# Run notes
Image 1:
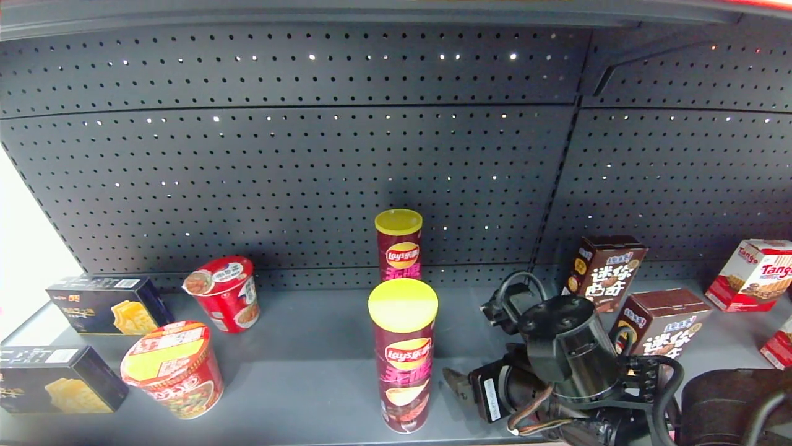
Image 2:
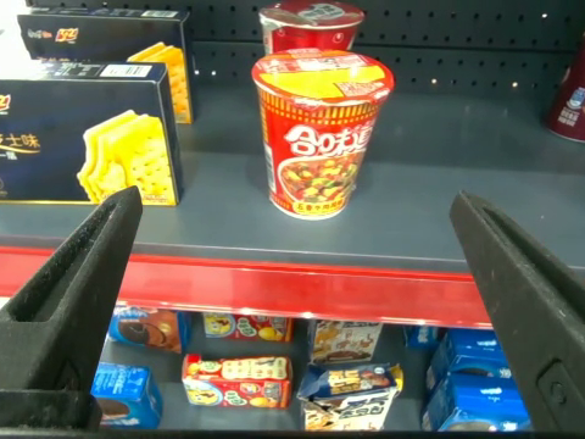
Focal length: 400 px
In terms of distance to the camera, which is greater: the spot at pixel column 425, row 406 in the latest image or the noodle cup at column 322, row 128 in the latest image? the spot at pixel column 425, row 406 in the latest image
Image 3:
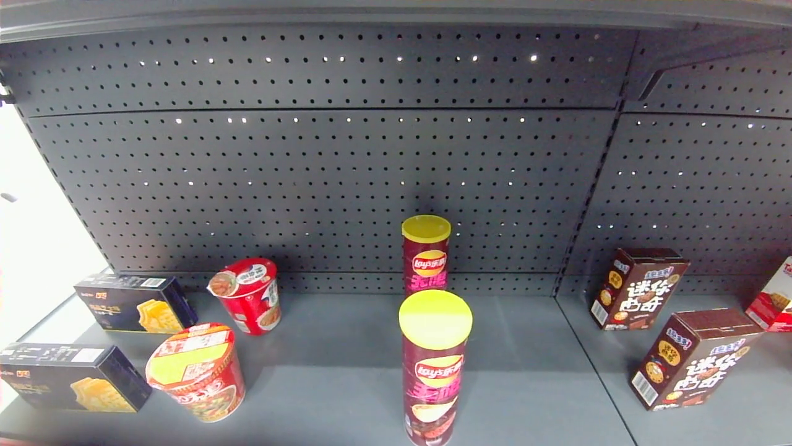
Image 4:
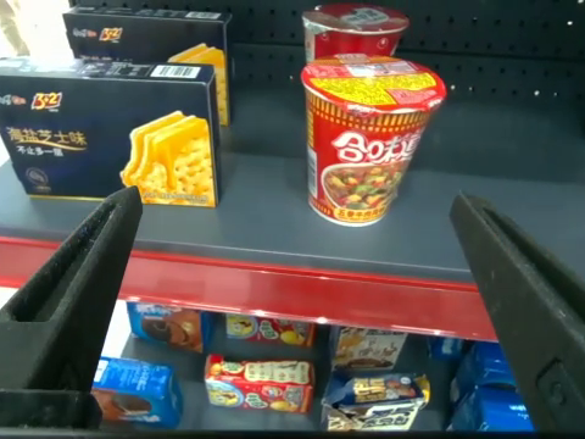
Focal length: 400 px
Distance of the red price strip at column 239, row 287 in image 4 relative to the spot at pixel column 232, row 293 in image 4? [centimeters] around 0.7 centimeters
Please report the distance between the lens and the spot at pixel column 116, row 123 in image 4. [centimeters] around 26.9 centimeters
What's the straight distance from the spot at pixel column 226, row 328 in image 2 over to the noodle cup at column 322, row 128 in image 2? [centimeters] around 47.5 centimeters
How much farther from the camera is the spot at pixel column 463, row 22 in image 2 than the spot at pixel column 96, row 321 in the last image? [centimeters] 34.4 centimeters
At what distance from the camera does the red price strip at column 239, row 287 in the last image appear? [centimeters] around 27.4 centimeters
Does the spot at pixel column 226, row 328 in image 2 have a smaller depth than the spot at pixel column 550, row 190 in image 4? no
